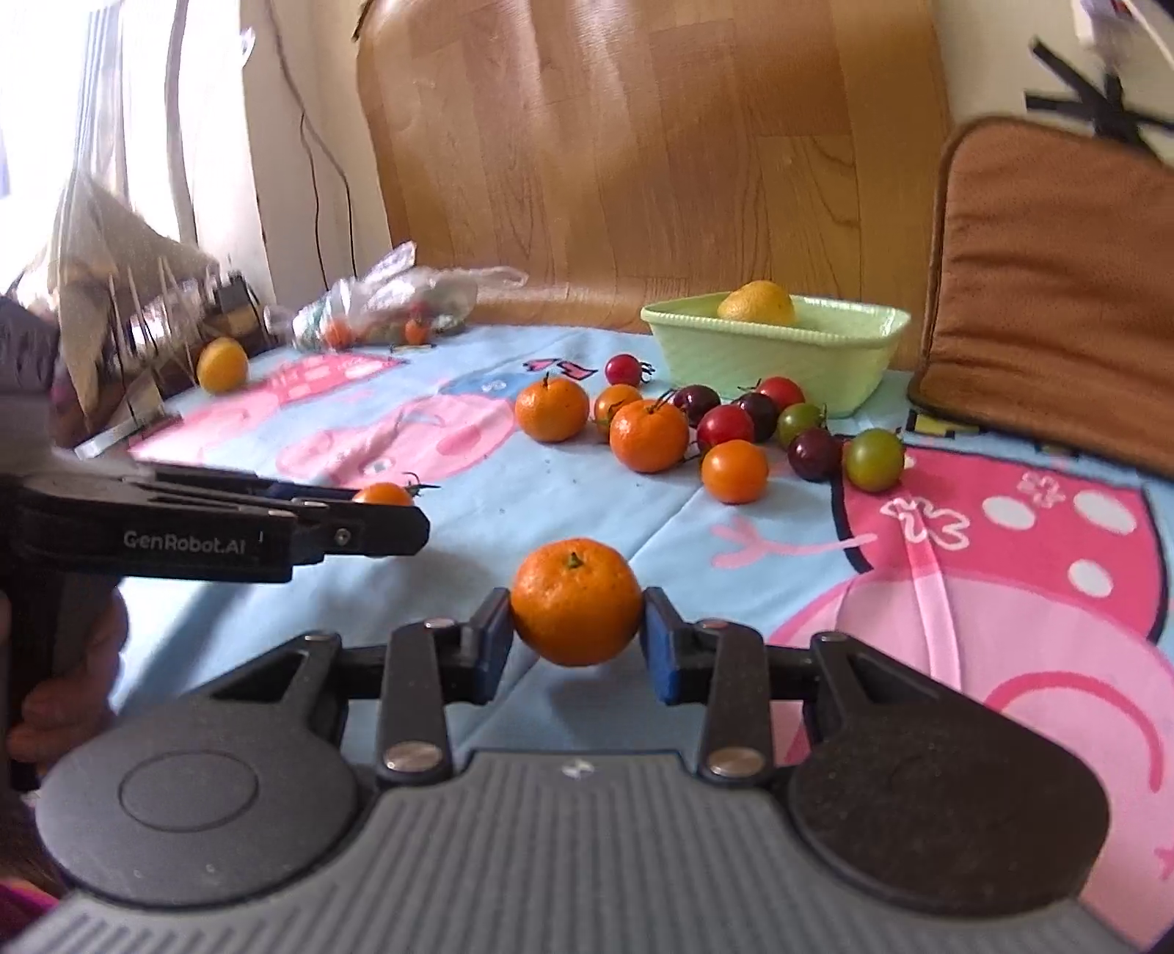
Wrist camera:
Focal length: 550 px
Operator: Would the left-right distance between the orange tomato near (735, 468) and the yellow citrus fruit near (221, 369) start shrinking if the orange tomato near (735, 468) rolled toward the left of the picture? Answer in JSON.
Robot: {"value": "yes"}
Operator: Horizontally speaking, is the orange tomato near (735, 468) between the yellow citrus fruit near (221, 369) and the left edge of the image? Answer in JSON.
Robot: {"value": "no"}
